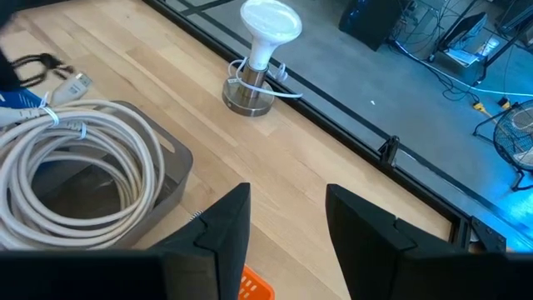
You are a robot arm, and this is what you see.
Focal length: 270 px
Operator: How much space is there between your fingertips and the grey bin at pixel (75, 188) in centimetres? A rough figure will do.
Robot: 34
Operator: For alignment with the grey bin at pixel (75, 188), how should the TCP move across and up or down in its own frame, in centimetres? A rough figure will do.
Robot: left by 25 and down by 11
